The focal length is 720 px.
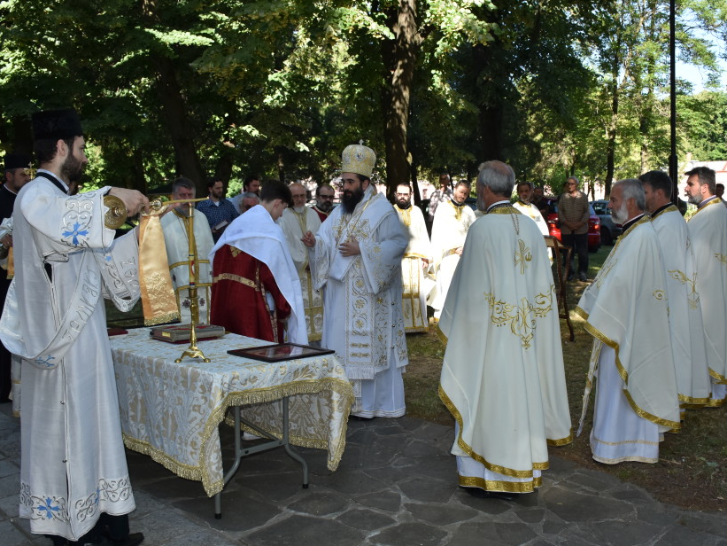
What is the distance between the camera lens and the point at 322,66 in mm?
22767

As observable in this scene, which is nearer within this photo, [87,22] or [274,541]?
[274,541]

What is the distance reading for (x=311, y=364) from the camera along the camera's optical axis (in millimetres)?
4657

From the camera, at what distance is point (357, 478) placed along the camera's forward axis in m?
5.21

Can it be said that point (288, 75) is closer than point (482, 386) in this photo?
No

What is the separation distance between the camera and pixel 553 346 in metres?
4.81

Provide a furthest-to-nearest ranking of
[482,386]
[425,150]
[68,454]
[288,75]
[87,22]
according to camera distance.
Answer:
[425,150], [288,75], [87,22], [482,386], [68,454]

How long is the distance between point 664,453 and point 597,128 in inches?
1210

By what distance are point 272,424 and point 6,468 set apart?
2.01 m

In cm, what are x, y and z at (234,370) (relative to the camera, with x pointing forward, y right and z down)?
(429, -76, 58)

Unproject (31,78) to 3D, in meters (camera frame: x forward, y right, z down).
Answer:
(18.40, -8.31, -4.87)

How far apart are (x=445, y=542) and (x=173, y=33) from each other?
16183 mm

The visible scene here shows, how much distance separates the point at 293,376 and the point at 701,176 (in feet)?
15.9

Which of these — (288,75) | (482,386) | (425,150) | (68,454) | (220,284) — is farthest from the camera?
(425,150)

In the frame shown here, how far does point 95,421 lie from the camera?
399 cm

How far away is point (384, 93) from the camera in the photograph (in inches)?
533

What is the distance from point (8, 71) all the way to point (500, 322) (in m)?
17.4

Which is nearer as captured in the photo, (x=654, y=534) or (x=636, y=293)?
(x=654, y=534)

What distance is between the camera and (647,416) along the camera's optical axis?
5220mm

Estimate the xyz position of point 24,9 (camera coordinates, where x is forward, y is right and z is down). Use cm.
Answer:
(1726, -795, -619)

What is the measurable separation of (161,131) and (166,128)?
169 mm

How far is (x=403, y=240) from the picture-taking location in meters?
6.63

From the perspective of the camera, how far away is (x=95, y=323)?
399 cm
